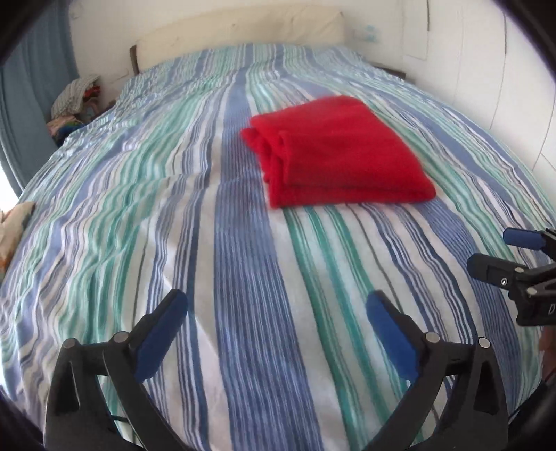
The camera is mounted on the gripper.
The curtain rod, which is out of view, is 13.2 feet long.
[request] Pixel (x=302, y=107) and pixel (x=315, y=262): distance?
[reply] It's about 27.2 cm.
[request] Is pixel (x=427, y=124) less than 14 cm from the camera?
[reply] no
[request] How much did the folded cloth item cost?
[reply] I can't tell its price from the photo.
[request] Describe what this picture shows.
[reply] A folded red piece of cloth, likely a garment, lies on a bed with a striped cover, with dark gripper parts in the foreground and a black robotic hand at the right edge.
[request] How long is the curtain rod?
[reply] The curtain rod is 13.2 feet long.
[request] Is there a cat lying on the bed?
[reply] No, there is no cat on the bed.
